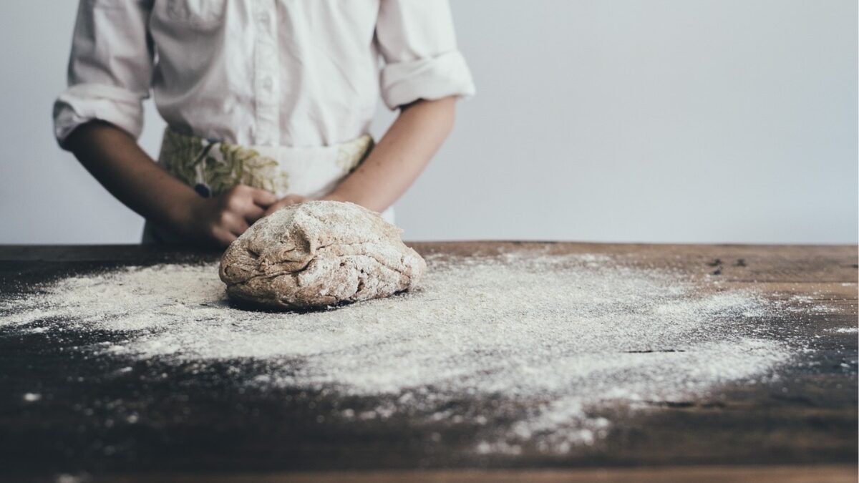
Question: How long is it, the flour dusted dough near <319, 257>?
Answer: around 0.22 m

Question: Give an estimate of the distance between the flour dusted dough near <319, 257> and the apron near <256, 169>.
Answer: around 0.42 m

